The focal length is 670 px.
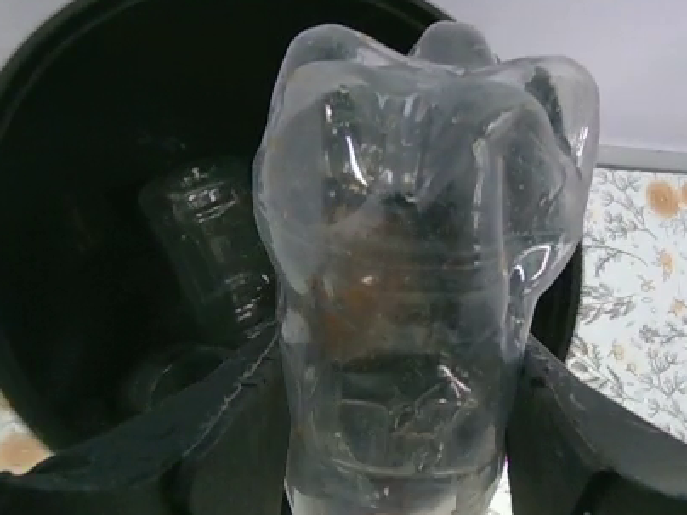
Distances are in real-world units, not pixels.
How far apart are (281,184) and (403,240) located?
2.4 centimetres

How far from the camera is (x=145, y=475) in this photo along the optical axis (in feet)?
0.230

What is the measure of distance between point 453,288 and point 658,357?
1.821ft

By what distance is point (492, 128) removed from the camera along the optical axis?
0.111 metres

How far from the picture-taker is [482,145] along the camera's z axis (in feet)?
0.364

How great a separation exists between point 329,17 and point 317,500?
0.757ft

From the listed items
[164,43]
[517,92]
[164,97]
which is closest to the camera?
[517,92]

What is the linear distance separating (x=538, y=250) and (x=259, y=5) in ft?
0.729

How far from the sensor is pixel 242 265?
378 mm

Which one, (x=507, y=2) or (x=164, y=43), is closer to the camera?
(x=164, y=43)

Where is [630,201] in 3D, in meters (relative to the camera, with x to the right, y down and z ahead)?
(0.286, -0.056, 0.637)

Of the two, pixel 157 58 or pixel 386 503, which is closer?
pixel 386 503

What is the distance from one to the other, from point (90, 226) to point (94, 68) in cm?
9.0

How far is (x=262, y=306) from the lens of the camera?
37.6cm

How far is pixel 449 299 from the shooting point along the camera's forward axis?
0.383 feet

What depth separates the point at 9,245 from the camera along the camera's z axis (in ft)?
0.837

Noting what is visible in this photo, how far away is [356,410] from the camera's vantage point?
5.00 inches

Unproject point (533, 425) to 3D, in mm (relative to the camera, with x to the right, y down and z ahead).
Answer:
(31, 27, 105)

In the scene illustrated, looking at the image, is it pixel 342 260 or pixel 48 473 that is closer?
pixel 48 473

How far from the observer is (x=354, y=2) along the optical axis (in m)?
0.296

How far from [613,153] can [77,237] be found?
523 millimetres

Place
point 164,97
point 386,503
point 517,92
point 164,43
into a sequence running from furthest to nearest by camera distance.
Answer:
point 164,97, point 164,43, point 386,503, point 517,92

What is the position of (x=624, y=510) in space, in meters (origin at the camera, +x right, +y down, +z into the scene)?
(0.027, 0.024, 0.060)
